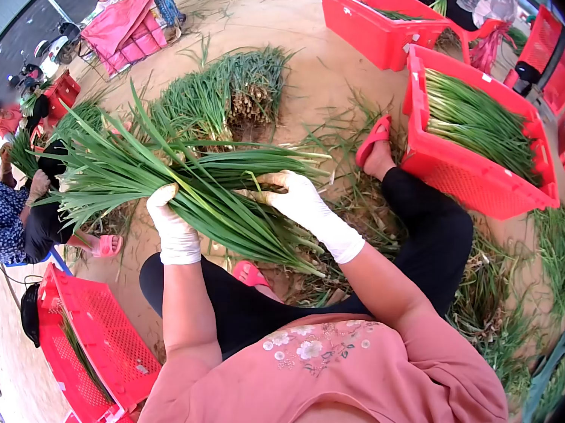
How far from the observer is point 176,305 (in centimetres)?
31.2

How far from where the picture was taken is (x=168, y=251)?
320mm

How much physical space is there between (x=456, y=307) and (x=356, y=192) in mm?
521

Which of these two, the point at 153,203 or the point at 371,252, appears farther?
the point at 371,252

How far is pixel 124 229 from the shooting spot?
837 millimetres

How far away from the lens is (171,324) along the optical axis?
0.306 meters

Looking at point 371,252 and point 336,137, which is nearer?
point 371,252

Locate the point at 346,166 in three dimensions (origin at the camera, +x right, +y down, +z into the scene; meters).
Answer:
(0.223, -0.154, 0.768)

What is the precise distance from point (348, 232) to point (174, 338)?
321mm

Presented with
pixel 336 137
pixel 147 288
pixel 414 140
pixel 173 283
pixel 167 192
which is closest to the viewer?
pixel 167 192

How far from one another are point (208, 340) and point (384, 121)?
0.805m

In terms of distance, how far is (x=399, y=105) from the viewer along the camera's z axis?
81.7 centimetres

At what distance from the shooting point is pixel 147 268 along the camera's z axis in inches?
15.24

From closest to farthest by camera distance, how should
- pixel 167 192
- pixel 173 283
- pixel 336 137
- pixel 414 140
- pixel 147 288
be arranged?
pixel 167 192, pixel 173 283, pixel 147 288, pixel 414 140, pixel 336 137

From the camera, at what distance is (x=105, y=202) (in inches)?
11.27

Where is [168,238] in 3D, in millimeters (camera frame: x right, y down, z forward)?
(-170, 41, 316)

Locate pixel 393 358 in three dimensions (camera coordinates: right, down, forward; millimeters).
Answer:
(117, 148, 181)

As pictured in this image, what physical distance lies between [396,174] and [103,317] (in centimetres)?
112.0

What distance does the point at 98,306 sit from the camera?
2.006ft

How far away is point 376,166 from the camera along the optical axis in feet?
2.307

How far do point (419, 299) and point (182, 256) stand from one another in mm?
360

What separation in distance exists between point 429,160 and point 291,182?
454 mm

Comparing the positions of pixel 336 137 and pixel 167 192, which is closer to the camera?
pixel 167 192
